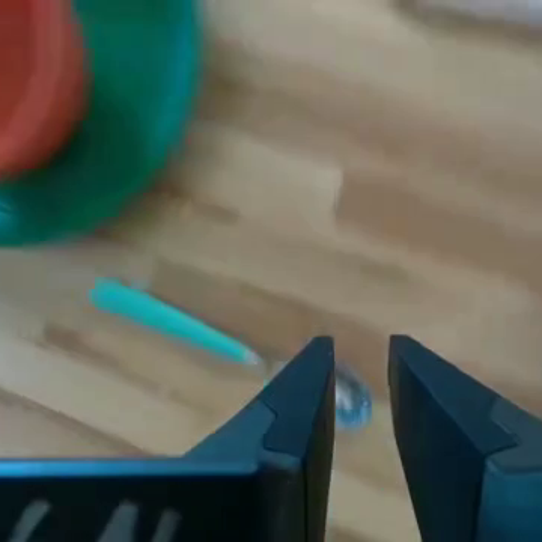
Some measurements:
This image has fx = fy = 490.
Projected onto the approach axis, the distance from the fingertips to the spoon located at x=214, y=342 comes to 19 centimetres.
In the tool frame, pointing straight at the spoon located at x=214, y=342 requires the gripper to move down.
